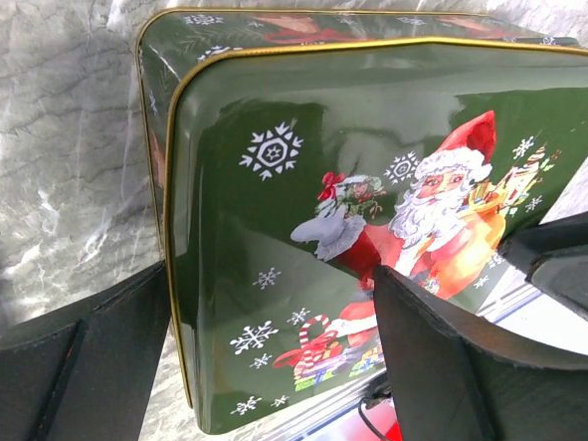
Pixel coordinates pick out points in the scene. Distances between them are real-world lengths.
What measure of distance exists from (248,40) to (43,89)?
2.47 inches

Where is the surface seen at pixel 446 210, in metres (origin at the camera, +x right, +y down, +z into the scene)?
(0.054, -0.004, 0.140)

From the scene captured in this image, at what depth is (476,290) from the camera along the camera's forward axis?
0.655 ft

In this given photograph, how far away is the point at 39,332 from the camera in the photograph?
0.08 meters

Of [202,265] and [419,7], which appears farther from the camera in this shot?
[419,7]

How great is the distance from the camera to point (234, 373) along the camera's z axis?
145mm

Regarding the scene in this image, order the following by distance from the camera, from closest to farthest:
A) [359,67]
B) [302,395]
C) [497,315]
[359,67] < [302,395] < [497,315]

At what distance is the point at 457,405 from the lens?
2.97 inches

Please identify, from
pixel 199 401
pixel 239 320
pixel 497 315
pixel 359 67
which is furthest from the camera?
pixel 497 315

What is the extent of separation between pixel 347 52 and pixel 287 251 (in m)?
0.06

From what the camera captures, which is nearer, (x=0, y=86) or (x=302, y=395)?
(x=0, y=86)

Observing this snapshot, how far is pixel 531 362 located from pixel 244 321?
0.289 feet

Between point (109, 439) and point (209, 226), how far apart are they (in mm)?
59

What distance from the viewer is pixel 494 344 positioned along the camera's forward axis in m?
0.07

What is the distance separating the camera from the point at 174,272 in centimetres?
11.4

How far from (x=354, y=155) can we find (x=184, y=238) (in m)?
0.05

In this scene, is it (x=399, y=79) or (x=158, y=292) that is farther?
(x=158, y=292)

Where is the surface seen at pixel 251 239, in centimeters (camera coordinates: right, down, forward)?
(-1.2, 0.5, 10.6)

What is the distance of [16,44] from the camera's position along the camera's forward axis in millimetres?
101

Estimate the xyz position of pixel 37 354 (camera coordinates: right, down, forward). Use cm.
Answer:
(-4.6, 2.4, 6.8)

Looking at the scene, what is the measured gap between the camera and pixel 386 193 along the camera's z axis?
11.9 cm

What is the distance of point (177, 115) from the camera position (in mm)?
85

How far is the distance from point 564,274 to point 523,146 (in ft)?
0.19
